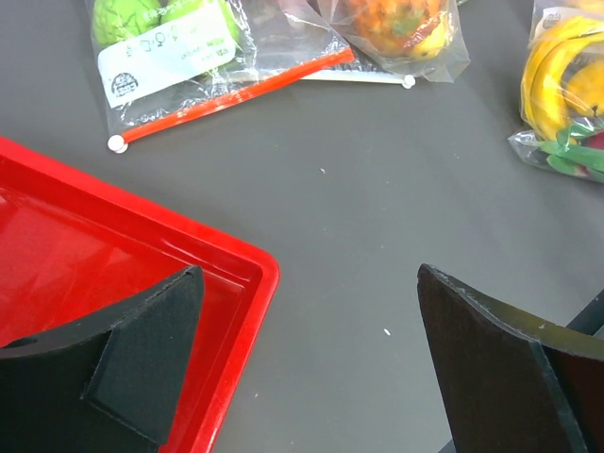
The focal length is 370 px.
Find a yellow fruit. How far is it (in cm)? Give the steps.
Position in the image: (583, 93)
Edge pixels: (584, 67), (584, 115)
Size in pixels = 115 − 67 = 48 px
True size ≈ 5.6 cm
Depth = focal length × true size / size in pixels = 370 × 5.6 / 48 = 43.2 cm
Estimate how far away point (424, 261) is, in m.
0.41
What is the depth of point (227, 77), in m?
0.38
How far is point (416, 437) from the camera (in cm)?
35.2
